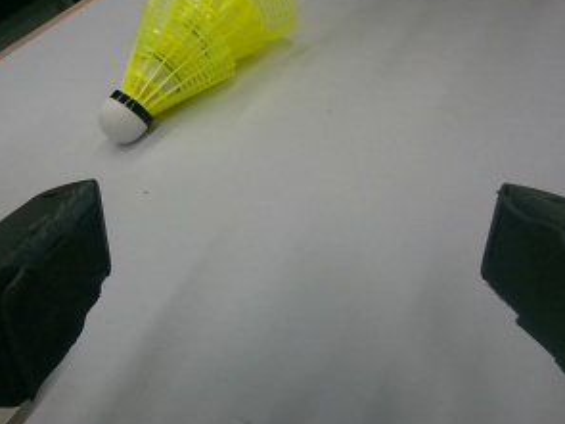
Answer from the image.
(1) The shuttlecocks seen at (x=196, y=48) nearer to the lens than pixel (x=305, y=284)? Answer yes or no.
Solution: No
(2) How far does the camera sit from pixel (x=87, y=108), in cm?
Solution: Approx. 28.0 cm
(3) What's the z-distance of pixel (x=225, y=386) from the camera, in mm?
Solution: Approx. 130 mm
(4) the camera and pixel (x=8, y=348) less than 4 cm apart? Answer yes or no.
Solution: No
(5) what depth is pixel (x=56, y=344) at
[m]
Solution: Approx. 0.076 m
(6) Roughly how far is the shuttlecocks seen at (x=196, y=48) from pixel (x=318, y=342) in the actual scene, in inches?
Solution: Approx. 7.0 in
